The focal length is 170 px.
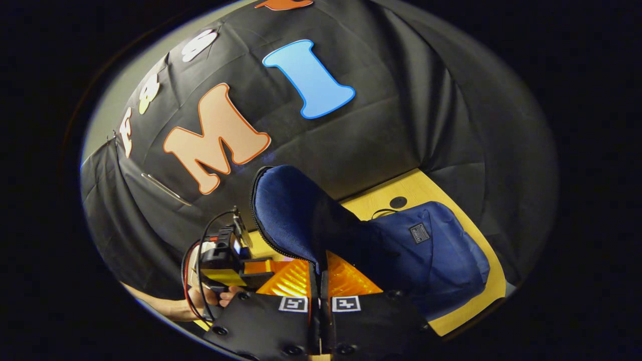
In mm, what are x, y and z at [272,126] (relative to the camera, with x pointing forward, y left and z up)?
(399, 134, 182)

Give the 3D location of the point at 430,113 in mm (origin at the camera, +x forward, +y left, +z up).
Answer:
(360, -331, 247)

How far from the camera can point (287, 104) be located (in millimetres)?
364

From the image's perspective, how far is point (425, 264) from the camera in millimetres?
218

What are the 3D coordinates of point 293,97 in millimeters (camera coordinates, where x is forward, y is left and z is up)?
(353, 72, 256)

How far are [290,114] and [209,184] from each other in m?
0.42

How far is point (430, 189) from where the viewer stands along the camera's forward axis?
409 millimetres

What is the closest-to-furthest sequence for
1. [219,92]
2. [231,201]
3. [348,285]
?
[348,285] < [219,92] < [231,201]

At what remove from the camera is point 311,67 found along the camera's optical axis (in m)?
0.31

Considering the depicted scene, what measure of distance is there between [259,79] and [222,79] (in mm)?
135

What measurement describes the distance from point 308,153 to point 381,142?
217mm

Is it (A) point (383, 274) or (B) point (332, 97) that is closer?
(A) point (383, 274)

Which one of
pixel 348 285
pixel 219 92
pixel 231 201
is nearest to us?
pixel 348 285

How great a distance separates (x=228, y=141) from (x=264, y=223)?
0.42 meters

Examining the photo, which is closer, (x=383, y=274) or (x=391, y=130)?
(x=383, y=274)

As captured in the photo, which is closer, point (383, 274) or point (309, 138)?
point (383, 274)

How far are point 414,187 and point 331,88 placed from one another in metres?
0.41

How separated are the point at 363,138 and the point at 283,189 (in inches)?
14.10

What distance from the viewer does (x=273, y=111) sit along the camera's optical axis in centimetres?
37.6

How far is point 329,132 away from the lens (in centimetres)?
41.0

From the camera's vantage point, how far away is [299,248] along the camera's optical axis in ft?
0.35

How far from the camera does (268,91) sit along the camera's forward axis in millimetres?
343

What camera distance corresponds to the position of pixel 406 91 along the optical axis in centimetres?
33.5
